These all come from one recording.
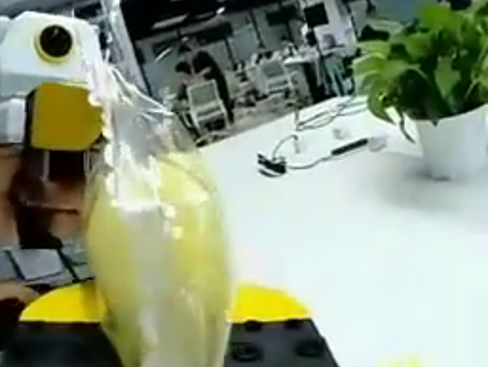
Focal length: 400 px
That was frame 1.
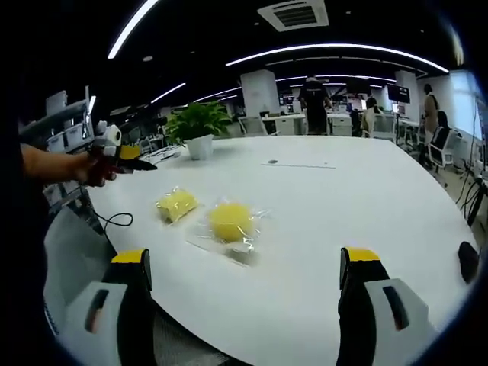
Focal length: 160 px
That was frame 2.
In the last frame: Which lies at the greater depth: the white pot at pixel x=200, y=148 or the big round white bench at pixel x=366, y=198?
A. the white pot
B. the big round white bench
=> A
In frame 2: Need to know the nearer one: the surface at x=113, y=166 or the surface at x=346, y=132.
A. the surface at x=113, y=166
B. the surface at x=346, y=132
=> A
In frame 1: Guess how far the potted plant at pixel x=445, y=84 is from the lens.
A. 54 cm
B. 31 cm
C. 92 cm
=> A
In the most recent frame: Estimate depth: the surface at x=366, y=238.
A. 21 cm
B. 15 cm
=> A
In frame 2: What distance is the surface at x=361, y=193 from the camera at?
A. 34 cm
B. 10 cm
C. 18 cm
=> A
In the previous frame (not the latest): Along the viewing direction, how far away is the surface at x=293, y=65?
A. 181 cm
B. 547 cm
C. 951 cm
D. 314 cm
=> B
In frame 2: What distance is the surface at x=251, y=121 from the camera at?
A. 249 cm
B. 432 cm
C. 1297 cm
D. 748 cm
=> A
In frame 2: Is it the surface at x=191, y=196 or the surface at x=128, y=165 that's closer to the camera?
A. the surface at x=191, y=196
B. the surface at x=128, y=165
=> B
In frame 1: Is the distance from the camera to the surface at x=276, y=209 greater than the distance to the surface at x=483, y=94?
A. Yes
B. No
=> A
